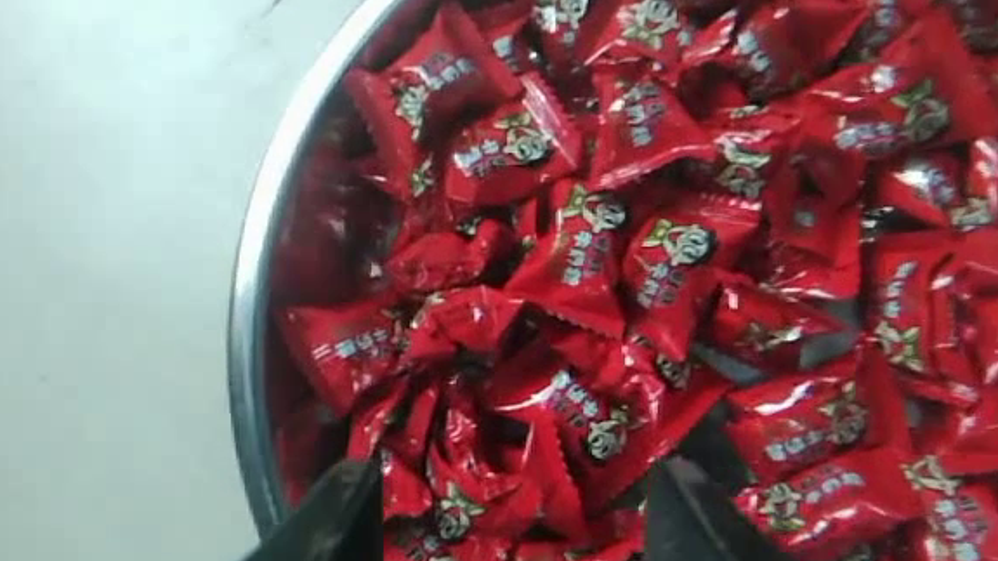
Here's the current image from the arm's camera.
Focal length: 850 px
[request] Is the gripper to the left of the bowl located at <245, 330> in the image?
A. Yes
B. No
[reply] B.
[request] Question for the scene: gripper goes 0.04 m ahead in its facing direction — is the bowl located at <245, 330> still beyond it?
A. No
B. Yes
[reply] B.
